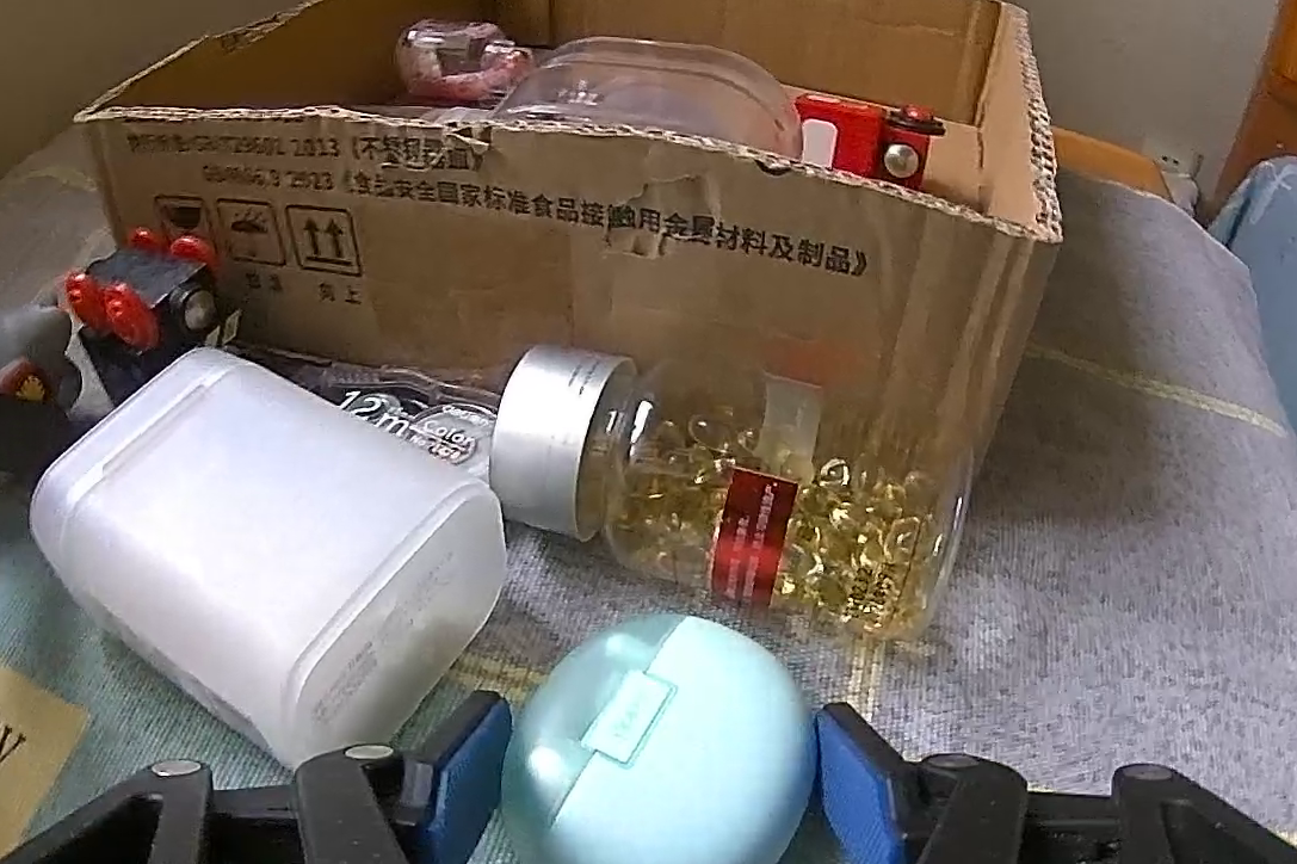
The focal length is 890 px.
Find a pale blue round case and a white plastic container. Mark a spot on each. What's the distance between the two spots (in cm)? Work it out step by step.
Pale blue round case: at (655, 767), depth ≈ 12.7 cm
White plastic container: at (265, 541), depth ≈ 14.4 cm
Gap across the image ≈ 7.6 cm
Depth gap = 14.4 − 12.7 = 1.7 cm
Total distance = √(gap across the image² + depth gap²) = √(7.6² + 1.7²) = 7.8 cm
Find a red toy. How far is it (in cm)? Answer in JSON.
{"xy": [866, 141], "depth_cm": 25.3}
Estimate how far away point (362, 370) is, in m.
0.22
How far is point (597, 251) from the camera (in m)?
0.18
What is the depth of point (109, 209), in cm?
20.9
